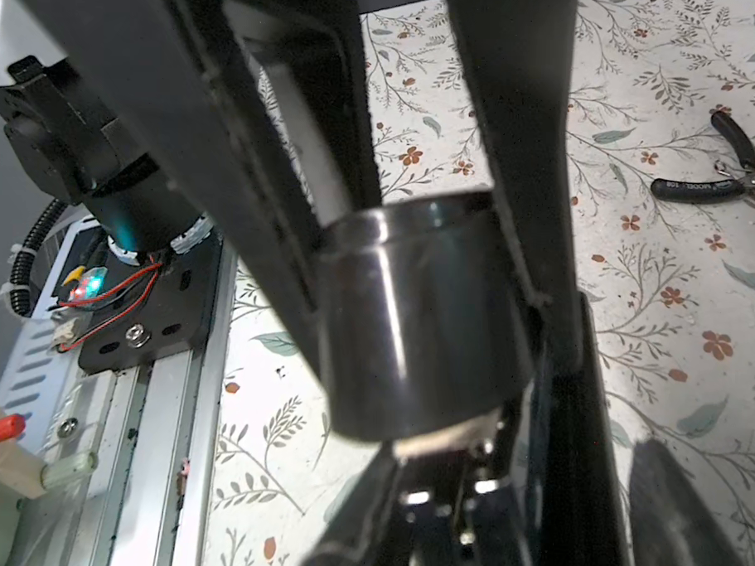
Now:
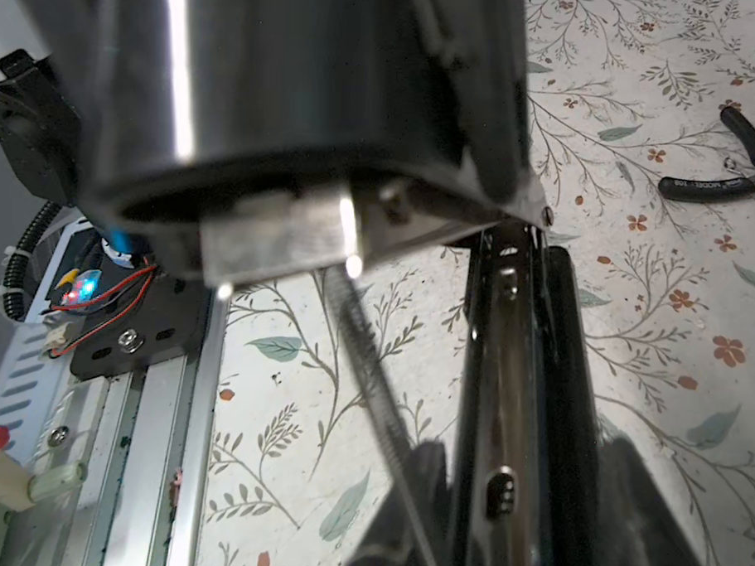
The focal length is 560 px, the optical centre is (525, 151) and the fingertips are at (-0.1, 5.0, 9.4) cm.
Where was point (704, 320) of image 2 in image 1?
[694, 316]
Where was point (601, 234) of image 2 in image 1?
[595, 233]
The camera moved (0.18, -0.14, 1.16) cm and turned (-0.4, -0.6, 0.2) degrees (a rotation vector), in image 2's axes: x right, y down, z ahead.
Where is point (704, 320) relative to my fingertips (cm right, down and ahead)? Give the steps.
Match in image 1: (694, 316)
Lens distortion: small
With the camera's turn undone = (694, 316) rotated by (0.4, 0.6, -0.2) degrees = (701, 312)
Shift in y = 312 − 320 = -8 px, too small to triangulate
Depth ≈ 30.9 cm
Right of the camera ≈ 9.9 cm
Down from the camera ≈ 8.8 cm
Offset = (right, down, depth) − fingertips = (9.9, 8.8, 30.9) − (-0.1, 5.0, 9.4) = (10.0, 3.8, 21.5) cm
Is that point where the fingertips would close? no
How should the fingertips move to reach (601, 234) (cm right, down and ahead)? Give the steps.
Match in image 1: (595, 233)
Lens distortion: small
With the camera's turn undone = (595, 233) rotated by (0.4, 0.6, -0.2) degrees = (601, 229)
Shift in y = 229 − 234 = -5 px, too small to triangulate
Depth ≈ 35.8 cm
Right of the camera ≈ 4.9 cm
Down from the camera ≈ 5.0 cm
Offset = (right, down, depth) − fingertips = (4.9, 5.0, 35.8) − (-0.1, 5.0, 9.4) = (5.0, 0.0, 26.4) cm
Is that point where the fingertips would close? no
